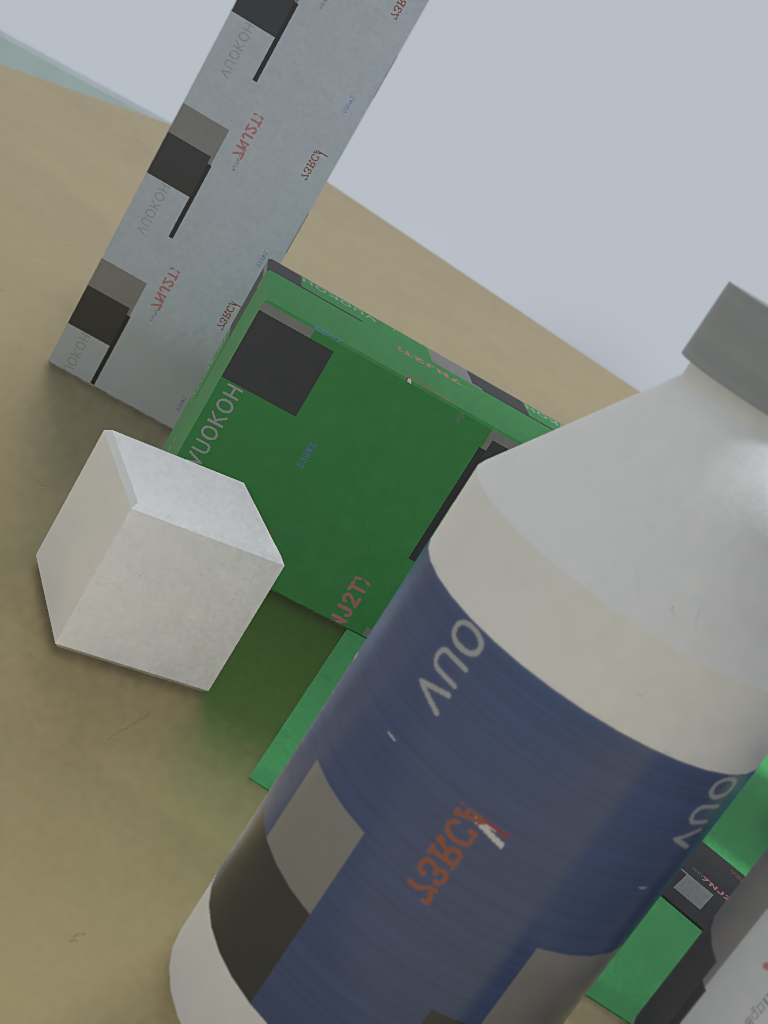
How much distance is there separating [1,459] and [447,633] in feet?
0.737

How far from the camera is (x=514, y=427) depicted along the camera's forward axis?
1.391ft

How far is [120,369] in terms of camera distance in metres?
0.495

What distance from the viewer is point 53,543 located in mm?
348

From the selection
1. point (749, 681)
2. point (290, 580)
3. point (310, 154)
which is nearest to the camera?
point (749, 681)

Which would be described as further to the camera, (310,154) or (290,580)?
(310,154)

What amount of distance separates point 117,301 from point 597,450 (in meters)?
0.309

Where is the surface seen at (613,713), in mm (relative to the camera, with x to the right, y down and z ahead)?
(33, 29, 201)

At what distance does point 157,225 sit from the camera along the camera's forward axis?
478 mm

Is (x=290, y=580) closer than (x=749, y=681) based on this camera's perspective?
No

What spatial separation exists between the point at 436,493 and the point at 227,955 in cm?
20.2

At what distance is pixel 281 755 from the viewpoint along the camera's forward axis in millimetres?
337

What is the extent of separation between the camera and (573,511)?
20.6 cm

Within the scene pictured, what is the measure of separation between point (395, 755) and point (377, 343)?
0.225 metres

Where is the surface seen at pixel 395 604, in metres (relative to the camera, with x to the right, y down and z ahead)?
(0.002, 0.015, 0.229)

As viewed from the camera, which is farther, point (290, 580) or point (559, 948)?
point (290, 580)

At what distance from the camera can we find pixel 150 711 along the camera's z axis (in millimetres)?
322

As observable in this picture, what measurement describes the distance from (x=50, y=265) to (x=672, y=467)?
45.3 centimetres

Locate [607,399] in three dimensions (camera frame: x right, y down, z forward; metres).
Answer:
(0.190, -0.096, 1.187)

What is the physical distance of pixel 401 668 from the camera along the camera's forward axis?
21.8cm

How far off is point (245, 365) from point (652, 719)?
0.728 feet

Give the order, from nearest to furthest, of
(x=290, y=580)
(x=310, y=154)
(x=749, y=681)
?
(x=749, y=681), (x=290, y=580), (x=310, y=154)

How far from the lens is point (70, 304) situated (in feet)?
1.874
